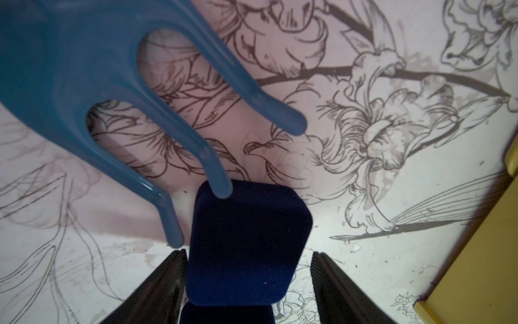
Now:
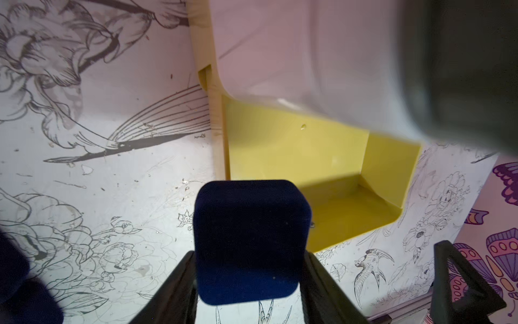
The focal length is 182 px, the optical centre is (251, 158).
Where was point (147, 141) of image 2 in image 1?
[419, 225]
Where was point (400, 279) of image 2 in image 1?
out of view
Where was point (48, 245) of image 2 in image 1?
[288, 309]
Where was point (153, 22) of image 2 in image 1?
[503, 106]
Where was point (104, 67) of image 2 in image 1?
[430, 152]
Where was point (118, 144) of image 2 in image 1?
[394, 227]
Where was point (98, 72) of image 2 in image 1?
[422, 157]
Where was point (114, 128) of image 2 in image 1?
[401, 211]
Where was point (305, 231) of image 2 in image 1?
moved
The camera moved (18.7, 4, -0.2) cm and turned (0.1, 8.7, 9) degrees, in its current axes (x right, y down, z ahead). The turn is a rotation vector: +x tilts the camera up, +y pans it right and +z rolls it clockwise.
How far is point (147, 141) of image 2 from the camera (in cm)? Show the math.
Same point in image 1: (419, 225)
Lens distortion: small
Without the rotation = (419, 225) rotated by (-0.1, -8.7, -9) degrees = (381, 196)
Shift in x = 381 − 147 = 234 px
Pixels from centre = 381 − 251 = 130 px
Depth = (focal length × move right − pixels from centre × move ahead) / shift = (182 × 18.7 − 130 × (-0.2)) / 234 = (3403.4 − (-26)) / 234 = 3429.4 / 234 = 14.7 cm
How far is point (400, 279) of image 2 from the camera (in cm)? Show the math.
Same point in image 1: out of view, so can't triangulate
Depth ≈ 40.3 cm
